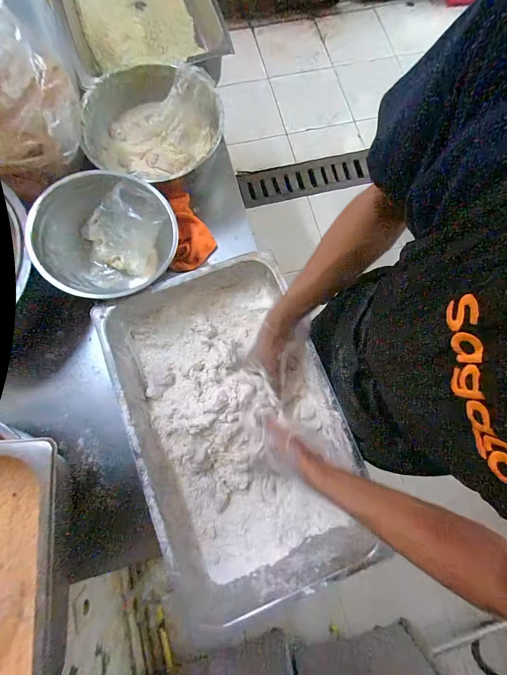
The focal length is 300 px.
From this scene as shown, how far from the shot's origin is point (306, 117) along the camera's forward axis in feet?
5.308

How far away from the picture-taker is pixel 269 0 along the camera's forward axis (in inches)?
58.55

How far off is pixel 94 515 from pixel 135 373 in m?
0.227

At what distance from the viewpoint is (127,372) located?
1.767 ft

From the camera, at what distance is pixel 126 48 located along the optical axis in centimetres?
68.9

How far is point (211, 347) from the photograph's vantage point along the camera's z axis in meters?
0.578

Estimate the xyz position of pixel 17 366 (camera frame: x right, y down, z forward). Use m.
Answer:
(-0.401, 0.049, 0.507)

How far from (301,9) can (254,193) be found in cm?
112.5

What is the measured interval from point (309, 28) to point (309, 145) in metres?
0.684

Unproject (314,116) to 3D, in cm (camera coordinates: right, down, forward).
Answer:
(33.7, -121.2, 163.5)

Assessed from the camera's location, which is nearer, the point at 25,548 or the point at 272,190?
the point at 25,548

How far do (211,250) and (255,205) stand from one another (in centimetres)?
101.5

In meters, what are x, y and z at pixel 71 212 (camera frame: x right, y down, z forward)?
(-0.324, -0.224, 0.530)

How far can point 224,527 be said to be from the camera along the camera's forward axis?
515 mm

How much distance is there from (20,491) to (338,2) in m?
2.621

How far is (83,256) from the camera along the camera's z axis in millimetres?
574

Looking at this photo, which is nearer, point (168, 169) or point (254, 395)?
point (254, 395)

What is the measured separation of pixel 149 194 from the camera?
529 mm

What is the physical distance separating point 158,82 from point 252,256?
41.1cm

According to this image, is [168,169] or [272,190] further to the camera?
[272,190]

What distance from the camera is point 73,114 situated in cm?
50.9

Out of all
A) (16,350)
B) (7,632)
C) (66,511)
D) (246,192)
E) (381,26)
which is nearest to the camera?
(7,632)

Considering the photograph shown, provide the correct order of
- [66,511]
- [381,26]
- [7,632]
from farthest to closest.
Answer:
[381,26], [66,511], [7,632]
